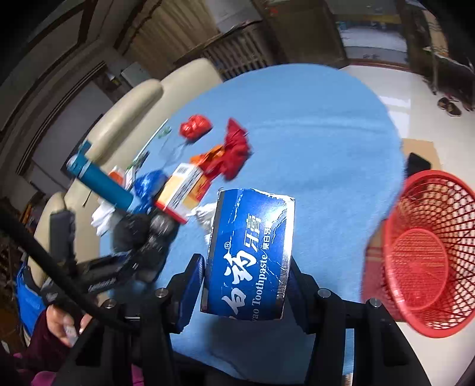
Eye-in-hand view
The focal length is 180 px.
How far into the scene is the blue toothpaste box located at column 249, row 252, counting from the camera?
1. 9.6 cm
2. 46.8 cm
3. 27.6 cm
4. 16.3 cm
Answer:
1
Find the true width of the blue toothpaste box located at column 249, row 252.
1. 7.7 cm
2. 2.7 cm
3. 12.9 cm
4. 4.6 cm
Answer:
4
